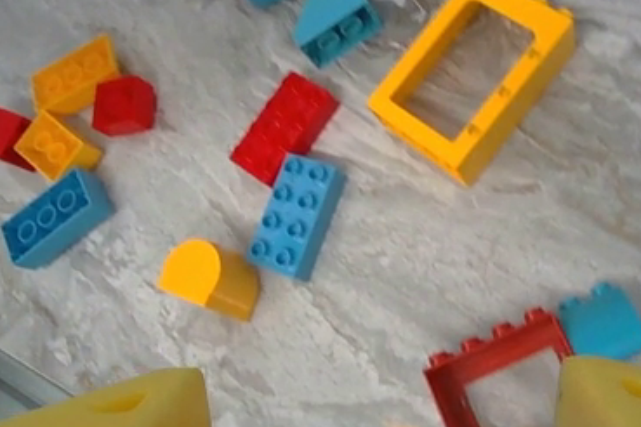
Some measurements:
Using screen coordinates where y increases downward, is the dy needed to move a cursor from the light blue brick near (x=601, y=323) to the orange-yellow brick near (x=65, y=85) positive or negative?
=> Negative
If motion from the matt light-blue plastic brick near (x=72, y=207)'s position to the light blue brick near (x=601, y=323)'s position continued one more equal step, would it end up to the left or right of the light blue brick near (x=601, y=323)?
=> Right
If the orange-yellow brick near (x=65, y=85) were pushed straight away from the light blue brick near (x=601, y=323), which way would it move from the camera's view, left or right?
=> Left
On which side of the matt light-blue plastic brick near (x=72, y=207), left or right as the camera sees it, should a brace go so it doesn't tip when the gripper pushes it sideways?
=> Left
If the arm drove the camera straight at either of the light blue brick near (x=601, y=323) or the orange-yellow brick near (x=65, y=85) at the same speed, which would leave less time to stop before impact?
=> The light blue brick
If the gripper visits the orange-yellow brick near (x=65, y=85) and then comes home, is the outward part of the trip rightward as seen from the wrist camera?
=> No
